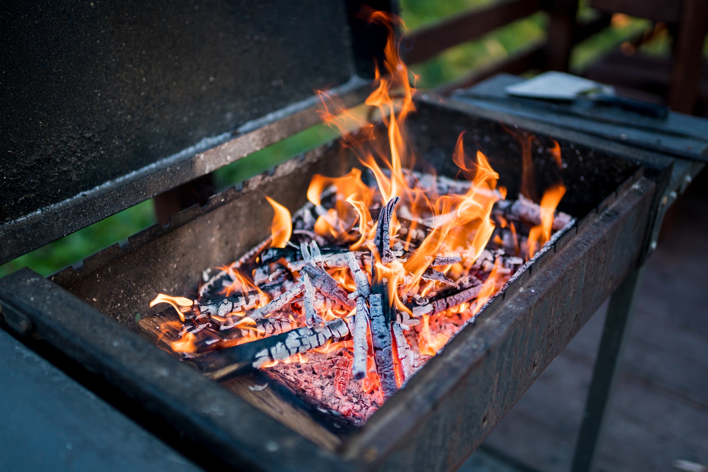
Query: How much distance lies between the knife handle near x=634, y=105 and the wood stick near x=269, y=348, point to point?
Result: 27 inches
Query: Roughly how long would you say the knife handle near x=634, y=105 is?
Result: 4 inches
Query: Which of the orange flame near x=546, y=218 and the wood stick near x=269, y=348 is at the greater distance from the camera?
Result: The orange flame
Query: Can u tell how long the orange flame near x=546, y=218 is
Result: 4 inches
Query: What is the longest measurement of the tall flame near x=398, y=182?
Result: 14 inches
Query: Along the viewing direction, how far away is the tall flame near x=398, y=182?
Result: 44 inches
